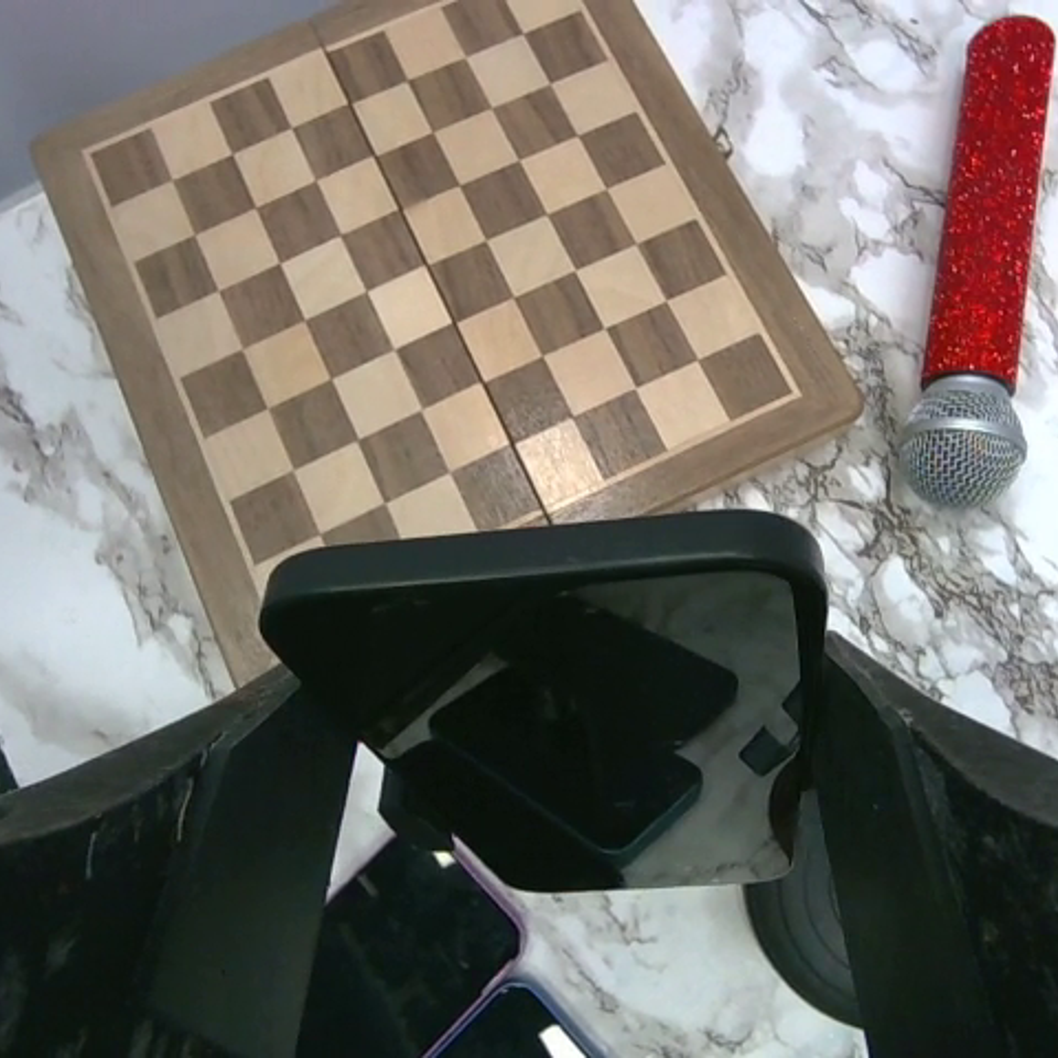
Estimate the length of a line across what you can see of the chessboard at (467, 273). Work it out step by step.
Real size ≈ 28.6 cm
Edges: (130, 407), (729, 170)
Apparent size = √((729 - 130)² + (407 - 170)²) = 644 px
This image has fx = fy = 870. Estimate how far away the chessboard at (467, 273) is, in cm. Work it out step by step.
Depth = focal length × real size / apparent size = 870 × 28.6 / 644 = 38.6 cm
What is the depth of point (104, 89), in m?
0.431
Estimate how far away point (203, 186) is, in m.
0.393
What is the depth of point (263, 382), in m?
0.374
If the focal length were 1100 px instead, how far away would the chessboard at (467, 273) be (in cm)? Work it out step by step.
Depth = focal length × real size / apparent size = 1100 × 28.6 / 644 = 48.9 cm
